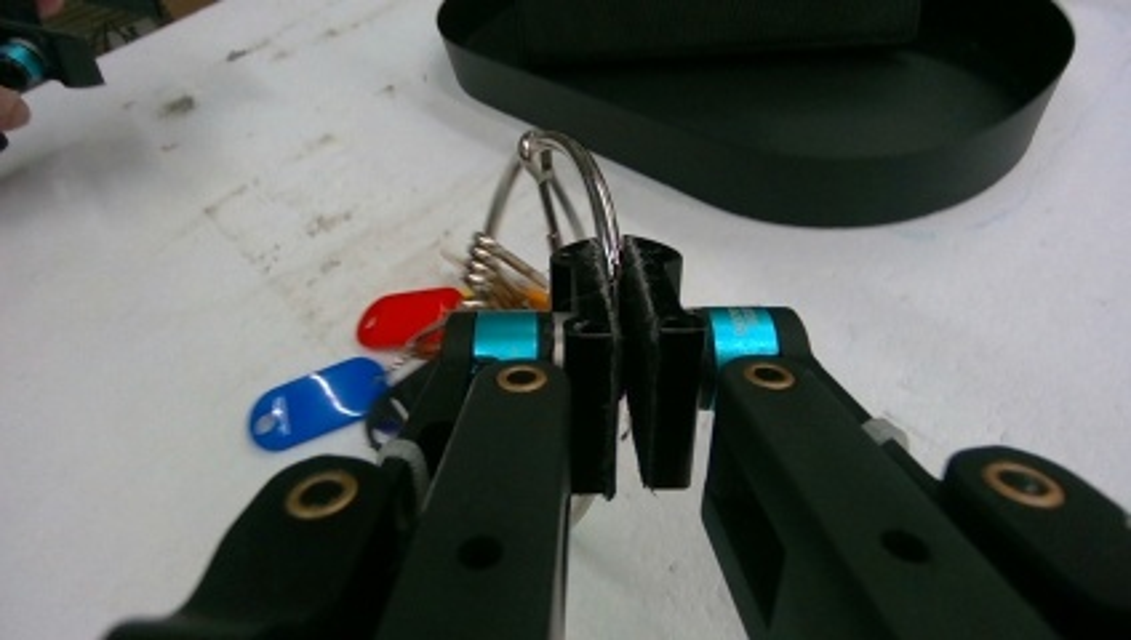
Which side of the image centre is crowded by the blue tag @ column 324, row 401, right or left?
left
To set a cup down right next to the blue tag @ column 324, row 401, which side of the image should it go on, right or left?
left
